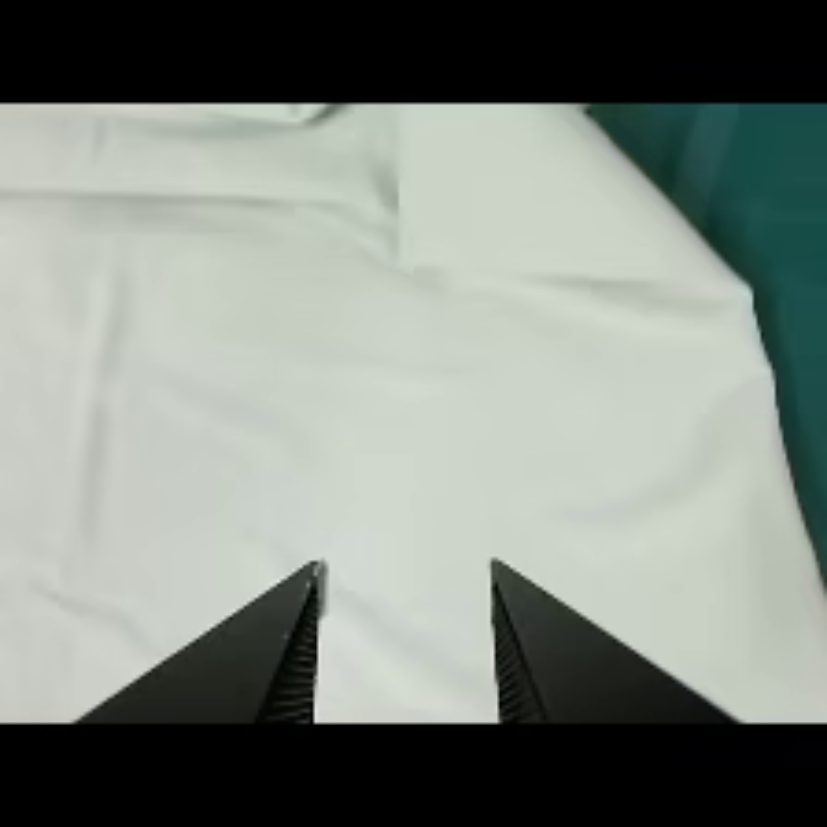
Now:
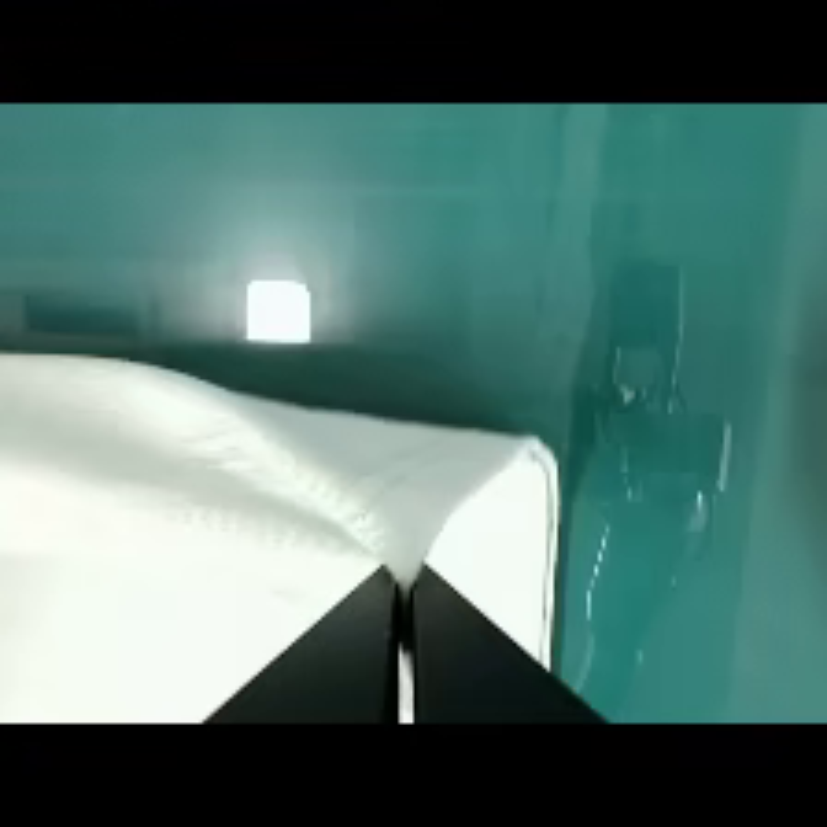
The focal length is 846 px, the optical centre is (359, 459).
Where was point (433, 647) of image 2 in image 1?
on the gripper
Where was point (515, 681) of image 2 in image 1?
on the gripper
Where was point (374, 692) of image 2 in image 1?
on the gripper
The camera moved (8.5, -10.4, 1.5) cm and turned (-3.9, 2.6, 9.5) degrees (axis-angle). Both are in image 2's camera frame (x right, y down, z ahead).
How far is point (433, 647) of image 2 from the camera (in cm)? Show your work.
In image 1: it moves with the camera, so can't triangulate
Depth by eye ≈ 12.6 cm
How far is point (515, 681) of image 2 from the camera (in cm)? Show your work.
In image 1: it moves with the camera, so can't triangulate
Depth by eye ≈ 11.3 cm
